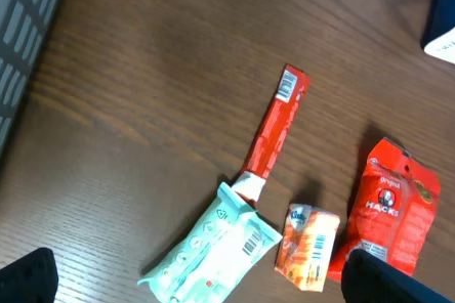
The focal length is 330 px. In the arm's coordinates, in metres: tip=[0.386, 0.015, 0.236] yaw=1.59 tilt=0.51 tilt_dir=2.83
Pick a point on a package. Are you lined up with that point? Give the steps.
Package: pixel (396, 202)
Where the gripper would land: (151, 189)
Gap right in the picture ≈ 0.242 m
Gap up in the picture ≈ -0.011 m
Picture right, in the arm's axes = (cos(yaw), sin(yaw)) = (cos(1.59), sin(1.59)) = (-0.019, 1.000)
Picture up, in the arm's axes = (-sin(yaw), cos(yaw)) = (-1.000, -0.019)
Move = gap right × picture right + gap up × picture up = 0.242 × (-0.019, 1.000) + (-0.011) × (-1.000, -0.019) = (0.006, 0.242) m
Goal = tip + move = (0.386, 0.015) + (0.006, 0.242) = (0.392, 0.257) m
Distance to move = √(0.006² + 0.242²) = 0.242 m
Lined up (within 0.02 m)? 0.242 ≥ 0.02, so no
